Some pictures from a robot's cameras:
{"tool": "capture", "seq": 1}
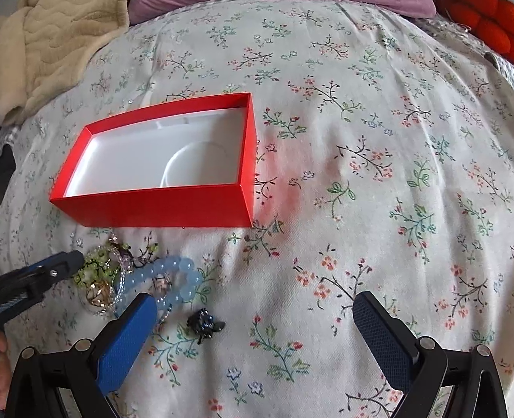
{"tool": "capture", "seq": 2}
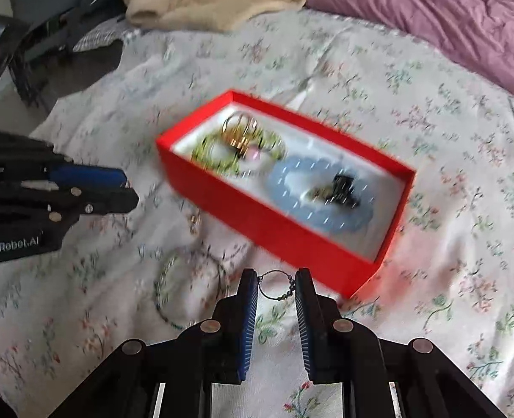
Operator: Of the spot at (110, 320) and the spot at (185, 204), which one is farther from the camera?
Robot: spot at (185, 204)
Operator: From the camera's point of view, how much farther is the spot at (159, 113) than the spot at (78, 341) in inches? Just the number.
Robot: 5.9
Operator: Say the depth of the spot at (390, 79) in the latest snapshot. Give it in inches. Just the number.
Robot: 11.5
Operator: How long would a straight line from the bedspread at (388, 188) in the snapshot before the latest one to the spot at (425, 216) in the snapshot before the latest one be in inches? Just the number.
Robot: 1.6
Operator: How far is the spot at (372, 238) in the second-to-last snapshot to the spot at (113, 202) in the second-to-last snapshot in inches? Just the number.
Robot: 7.7
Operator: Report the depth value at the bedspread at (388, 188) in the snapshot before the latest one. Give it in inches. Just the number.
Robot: 7.0
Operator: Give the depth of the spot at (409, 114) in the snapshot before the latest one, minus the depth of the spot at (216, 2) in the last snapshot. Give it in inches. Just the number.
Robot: -10.8
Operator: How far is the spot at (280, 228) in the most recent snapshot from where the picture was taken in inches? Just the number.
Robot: 6.3
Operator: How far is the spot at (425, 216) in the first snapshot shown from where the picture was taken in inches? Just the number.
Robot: 6.4
